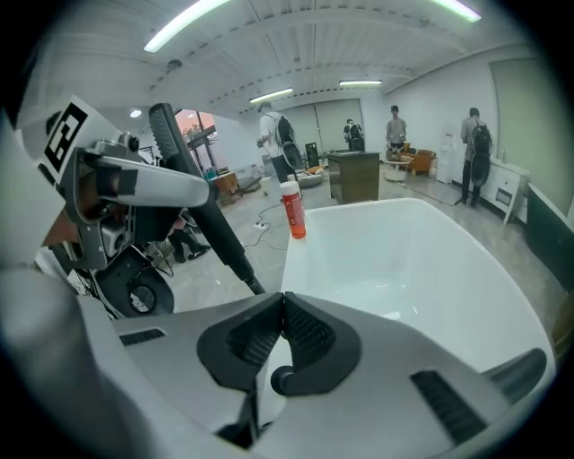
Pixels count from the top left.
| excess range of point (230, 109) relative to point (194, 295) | 2.5 meters |
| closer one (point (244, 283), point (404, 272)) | point (404, 272) |
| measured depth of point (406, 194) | 1.9 meters |
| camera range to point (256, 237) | 1.7 meters |
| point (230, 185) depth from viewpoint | 3.3 meters |
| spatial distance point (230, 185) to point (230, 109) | 3.0 meters |
